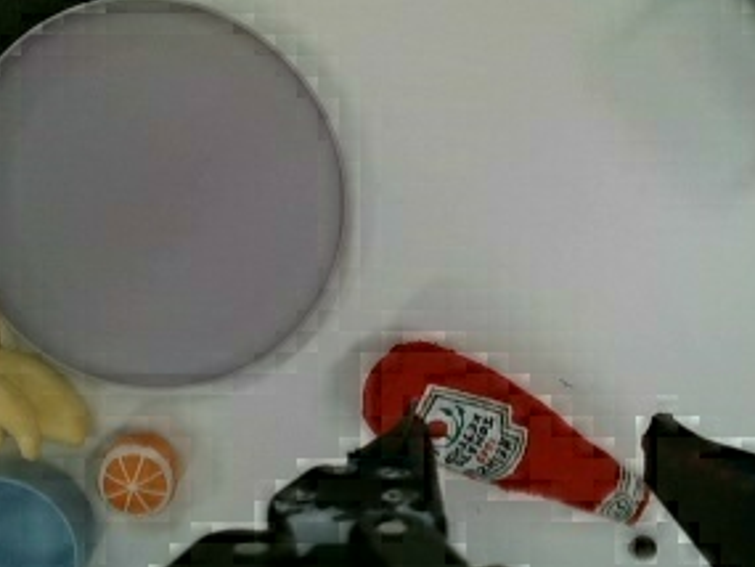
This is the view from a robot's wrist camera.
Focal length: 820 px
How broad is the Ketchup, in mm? 61 mm.
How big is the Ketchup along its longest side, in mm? 197 mm.
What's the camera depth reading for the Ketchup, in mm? 508 mm.
